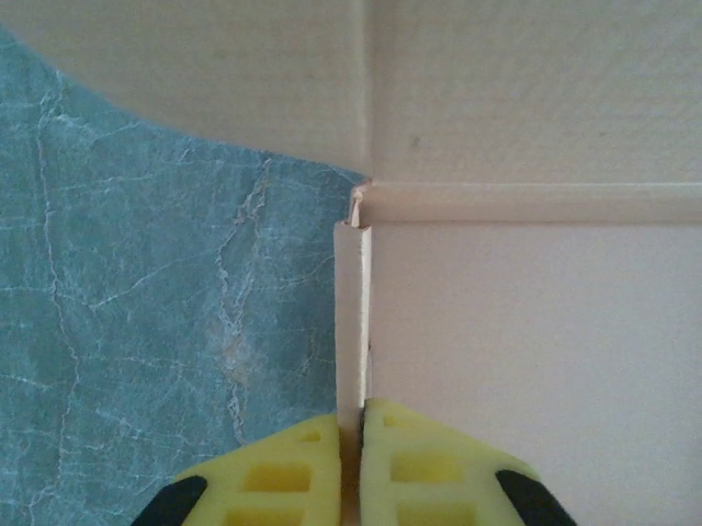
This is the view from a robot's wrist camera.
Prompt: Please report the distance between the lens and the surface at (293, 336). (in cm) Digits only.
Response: 12.5

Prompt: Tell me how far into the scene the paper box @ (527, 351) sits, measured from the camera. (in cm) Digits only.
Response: 11.8

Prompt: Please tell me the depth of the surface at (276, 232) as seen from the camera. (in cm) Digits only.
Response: 12.2

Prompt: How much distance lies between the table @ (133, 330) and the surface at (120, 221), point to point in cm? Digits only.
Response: 3.2

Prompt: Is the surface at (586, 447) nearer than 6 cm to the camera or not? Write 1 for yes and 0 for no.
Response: 0

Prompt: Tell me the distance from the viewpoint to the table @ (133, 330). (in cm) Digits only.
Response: 12.8

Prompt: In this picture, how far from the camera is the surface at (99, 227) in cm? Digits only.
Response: 12.4

